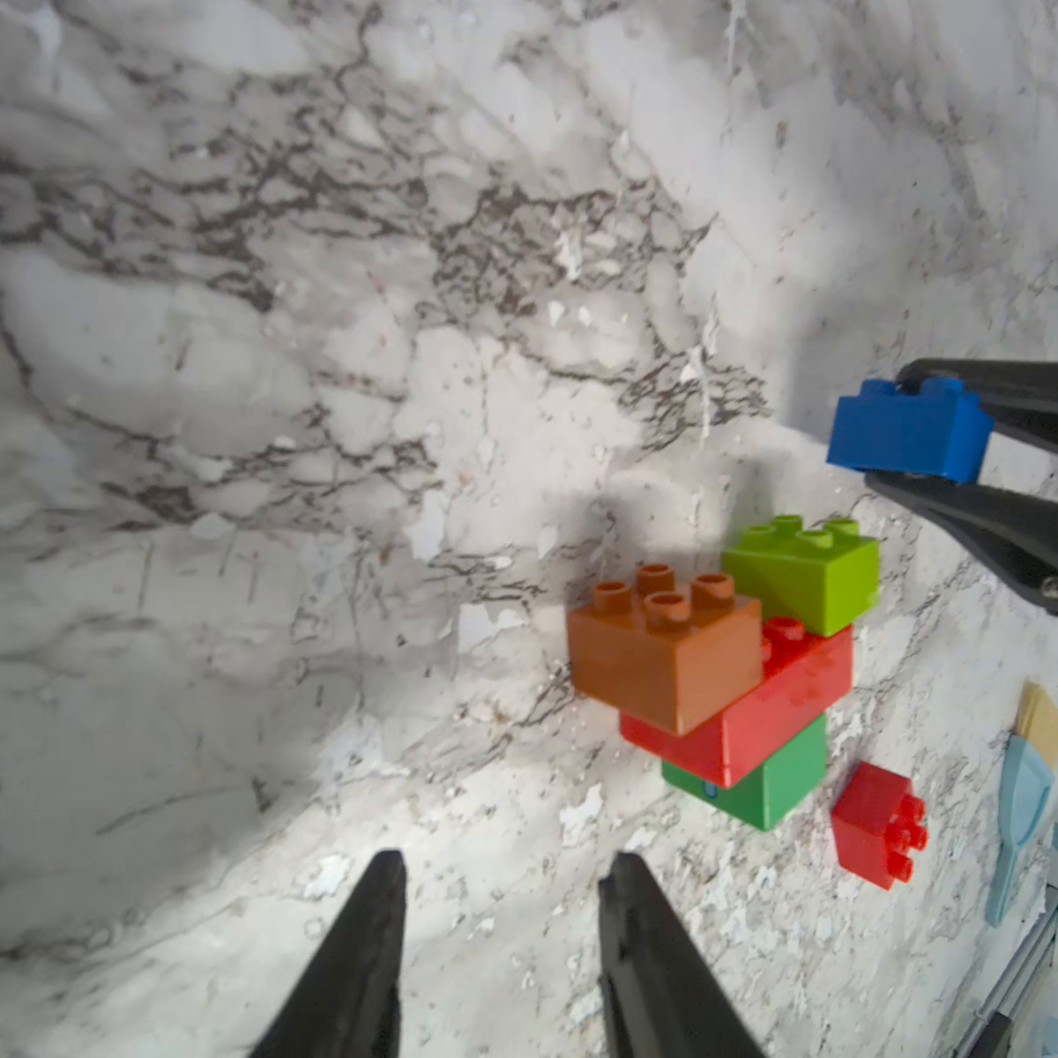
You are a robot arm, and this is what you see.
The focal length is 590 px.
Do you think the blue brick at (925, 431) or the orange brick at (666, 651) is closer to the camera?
orange brick
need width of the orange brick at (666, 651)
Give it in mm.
43
